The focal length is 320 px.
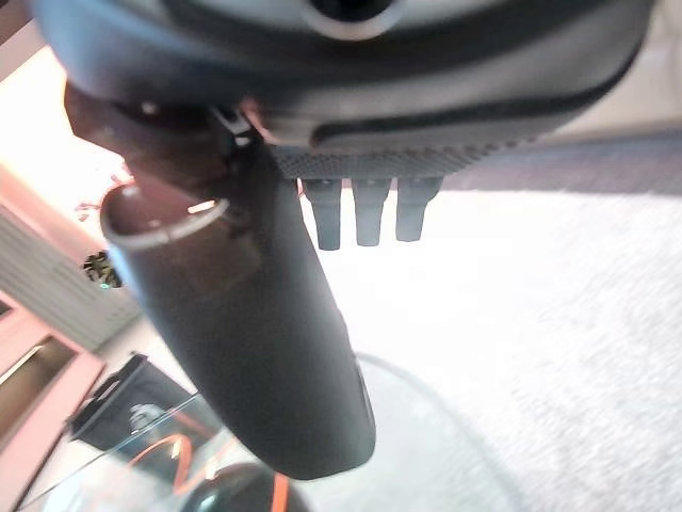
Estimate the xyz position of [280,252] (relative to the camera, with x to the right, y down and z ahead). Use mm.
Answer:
(-13, -3, 69)

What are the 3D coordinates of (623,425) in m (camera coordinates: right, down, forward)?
(0.344, 0.195, 0.386)

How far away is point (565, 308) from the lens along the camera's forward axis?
0.55 meters

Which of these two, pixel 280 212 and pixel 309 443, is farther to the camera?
pixel 309 443

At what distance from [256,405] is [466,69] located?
8.0cm

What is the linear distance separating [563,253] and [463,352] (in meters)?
0.28

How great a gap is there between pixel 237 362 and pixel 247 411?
0.052 ft

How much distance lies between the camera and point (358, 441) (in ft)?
0.34

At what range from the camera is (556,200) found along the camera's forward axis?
2.523 feet

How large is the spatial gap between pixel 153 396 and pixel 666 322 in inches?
39.20

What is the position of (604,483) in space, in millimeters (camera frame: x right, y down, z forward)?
(302, 251, 361)

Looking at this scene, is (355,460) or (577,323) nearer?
(355,460)

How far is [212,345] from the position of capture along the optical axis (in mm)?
68

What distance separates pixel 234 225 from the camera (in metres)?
0.06

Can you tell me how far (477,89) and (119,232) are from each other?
6.3cm

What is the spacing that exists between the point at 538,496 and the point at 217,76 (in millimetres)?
542

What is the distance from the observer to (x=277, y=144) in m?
0.06

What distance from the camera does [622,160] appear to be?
0.71m

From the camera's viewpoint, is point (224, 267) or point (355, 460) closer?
point (224, 267)

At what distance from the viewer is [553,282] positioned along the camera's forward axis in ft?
1.99

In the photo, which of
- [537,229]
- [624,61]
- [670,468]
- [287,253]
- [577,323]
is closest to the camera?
[624,61]

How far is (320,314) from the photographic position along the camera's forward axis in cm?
8.1

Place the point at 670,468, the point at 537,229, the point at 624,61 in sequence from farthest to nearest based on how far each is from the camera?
the point at 537,229, the point at 670,468, the point at 624,61
